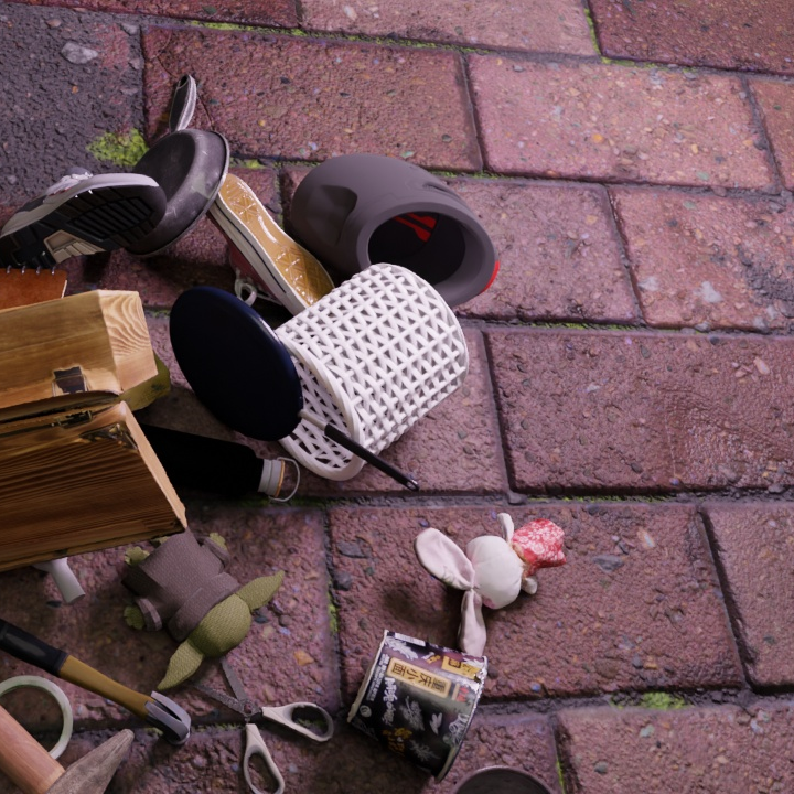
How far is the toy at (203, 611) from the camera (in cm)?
107.8
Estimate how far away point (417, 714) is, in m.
1.00
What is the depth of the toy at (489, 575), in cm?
116.4
